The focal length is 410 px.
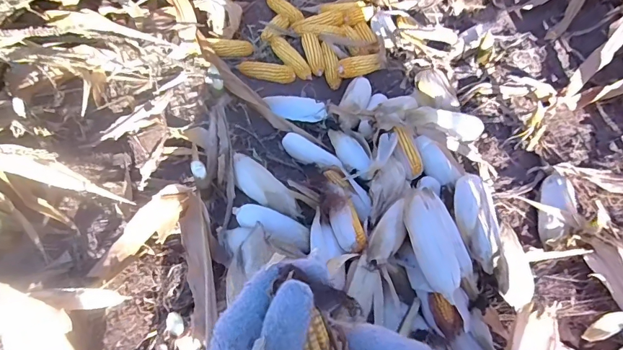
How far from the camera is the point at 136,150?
1047mm

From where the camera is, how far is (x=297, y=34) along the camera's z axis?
1.318m

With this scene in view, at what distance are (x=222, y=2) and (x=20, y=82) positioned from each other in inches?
23.23

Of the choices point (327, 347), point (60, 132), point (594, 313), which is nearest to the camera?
point (327, 347)

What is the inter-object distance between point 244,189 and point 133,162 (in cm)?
32.0

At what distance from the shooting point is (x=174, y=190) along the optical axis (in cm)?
85.8

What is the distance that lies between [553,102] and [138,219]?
1120 millimetres

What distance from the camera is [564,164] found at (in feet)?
3.418

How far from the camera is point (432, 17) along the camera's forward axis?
1.462 metres

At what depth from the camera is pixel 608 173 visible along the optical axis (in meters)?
1.024

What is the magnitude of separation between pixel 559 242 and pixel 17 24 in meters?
1.449

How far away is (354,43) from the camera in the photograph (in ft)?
4.352

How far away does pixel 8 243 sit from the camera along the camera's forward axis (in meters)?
0.817

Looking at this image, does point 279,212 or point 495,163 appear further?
point 495,163

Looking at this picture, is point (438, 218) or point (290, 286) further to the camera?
point (438, 218)

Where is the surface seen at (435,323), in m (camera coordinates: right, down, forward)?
(0.226, 0.271, 0.756)

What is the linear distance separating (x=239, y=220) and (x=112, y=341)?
33.0 centimetres

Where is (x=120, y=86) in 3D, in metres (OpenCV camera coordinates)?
(-0.551, -0.254, 1.176)

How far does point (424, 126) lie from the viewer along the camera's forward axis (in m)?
1.002

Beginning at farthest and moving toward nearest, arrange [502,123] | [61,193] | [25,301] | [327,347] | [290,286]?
[502,123]
[61,193]
[25,301]
[327,347]
[290,286]

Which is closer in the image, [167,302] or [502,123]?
[167,302]

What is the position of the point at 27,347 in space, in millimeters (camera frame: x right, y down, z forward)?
(-494, 300, 699)

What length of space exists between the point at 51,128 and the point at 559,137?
1.319 meters
